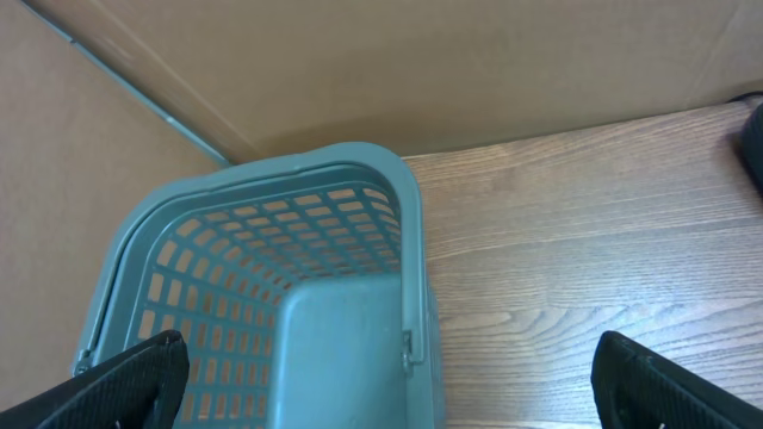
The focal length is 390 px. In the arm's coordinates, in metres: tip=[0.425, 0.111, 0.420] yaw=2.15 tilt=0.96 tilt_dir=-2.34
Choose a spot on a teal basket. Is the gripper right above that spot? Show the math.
Teal basket: at (266, 255)
Where the gripper would land: (489, 397)
Offset right in the image ≈ -0.249 m
Offset up in the image ≈ 0.162 m
Image right, in the arm's axes = (cos(yaw), sin(yaw)) = (cos(2.15), sin(2.15)) = (-0.547, 0.837)
Image up, in the arm's axes = (-sin(yaw), cos(yaw)) = (-0.837, -0.547)
Move = offset right × image right + offset up × image up = -0.249 × (-0.547, 0.837) + 0.162 × (-0.837, -0.547) = (0.001, -0.297) m
Target = tip + move = (0.425, 0.111) + (0.001, -0.297) = (0.426, -0.186) m
Length of the move = √(0.001² + (-0.297)²) = 0.297 m
Lined up (within 0.02 m)? 0.297 ≥ 0.02, so no
